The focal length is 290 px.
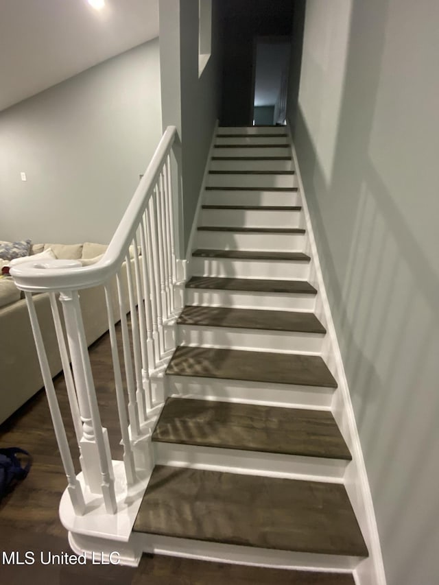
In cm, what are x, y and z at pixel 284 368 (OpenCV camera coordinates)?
(33, 39, 150)

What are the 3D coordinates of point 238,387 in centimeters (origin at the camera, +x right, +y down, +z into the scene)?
(9, 47, 145)

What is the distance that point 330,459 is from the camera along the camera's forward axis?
47.7 inches

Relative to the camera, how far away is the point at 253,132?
10.5ft

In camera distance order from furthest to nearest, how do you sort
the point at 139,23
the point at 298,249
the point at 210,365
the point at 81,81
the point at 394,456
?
the point at 81,81, the point at 139,23, the point at 298,249, the point at 210,365, the point at 394,456

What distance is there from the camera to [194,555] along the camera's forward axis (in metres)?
1.10

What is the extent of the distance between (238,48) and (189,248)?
373 cm

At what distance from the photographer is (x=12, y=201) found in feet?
13.9

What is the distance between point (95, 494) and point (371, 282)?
1.33 metres

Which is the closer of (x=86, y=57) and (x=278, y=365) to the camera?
(x=278, y=365)

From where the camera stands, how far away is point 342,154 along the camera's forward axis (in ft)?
4.85

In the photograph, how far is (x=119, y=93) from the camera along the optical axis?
12.0 feet

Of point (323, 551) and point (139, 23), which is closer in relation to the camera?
point (323, 551)

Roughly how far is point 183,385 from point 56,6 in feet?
11.1

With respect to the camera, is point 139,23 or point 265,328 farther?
point 139,23

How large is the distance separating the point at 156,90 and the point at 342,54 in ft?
9.14

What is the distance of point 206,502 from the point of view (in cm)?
114

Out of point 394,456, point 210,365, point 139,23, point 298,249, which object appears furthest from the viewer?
point 139,23

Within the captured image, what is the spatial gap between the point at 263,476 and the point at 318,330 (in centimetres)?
76

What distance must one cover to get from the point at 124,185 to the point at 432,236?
12.8 feet

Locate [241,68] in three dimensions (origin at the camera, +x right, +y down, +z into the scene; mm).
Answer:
(302, -3122, 4074)

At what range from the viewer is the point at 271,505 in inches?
44.8

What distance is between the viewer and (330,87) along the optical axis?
5.53ft
